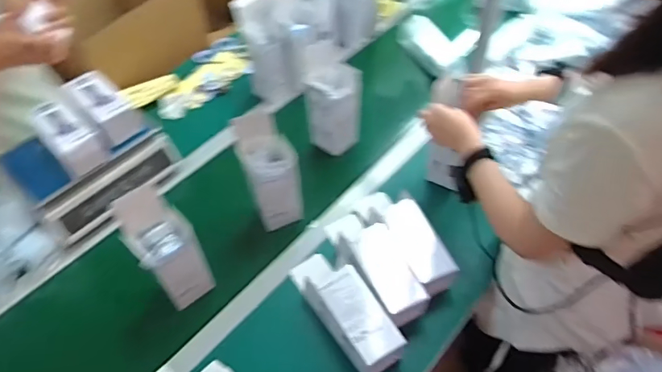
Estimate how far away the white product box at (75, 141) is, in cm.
94.2
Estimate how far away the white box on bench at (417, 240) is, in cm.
89.6
